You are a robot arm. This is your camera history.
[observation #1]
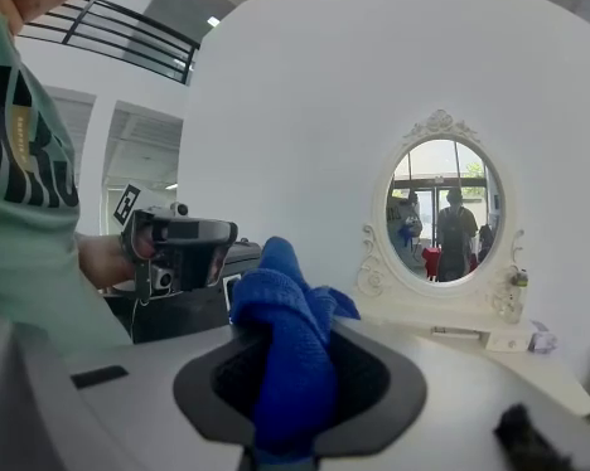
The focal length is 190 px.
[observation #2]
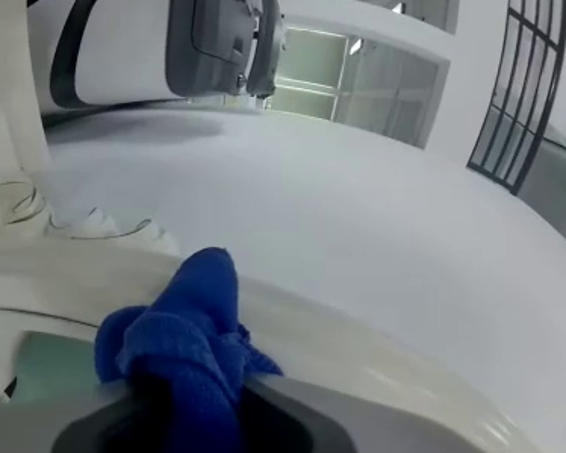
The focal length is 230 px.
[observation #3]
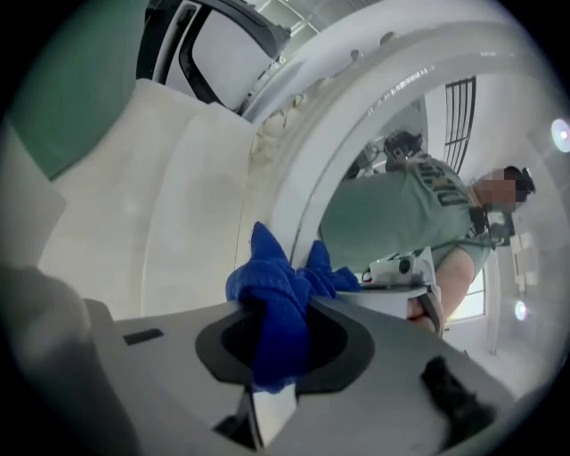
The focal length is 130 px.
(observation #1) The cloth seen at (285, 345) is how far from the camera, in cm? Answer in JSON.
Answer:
{"value_cm": 8.1}
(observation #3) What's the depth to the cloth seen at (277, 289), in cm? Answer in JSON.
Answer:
{"value_cm": 8.4}
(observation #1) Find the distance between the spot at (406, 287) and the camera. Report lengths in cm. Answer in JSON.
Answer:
{"value_cm": 67.1}
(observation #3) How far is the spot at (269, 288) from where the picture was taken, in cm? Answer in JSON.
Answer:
{"value_cm": 8.4}
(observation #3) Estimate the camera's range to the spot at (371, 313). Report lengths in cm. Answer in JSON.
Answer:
{"value_cm": 6.4}
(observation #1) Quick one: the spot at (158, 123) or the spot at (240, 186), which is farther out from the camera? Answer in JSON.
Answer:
{"value": "spot at (158, 123)"}
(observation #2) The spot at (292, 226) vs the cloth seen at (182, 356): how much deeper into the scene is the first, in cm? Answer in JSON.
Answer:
{"value_cm": 21.3}
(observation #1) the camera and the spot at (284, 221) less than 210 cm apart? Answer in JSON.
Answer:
{"value": true}
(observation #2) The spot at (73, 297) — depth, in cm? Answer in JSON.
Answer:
{"value_cm": 9.2}
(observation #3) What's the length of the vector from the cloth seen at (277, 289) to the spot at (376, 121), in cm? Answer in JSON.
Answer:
{"value_cm": 18.1}
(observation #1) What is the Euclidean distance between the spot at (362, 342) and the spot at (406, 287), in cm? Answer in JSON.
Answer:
{"value_cm": 73.8}
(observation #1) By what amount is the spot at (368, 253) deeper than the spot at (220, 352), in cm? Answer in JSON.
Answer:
{"value_cm": 68.5}
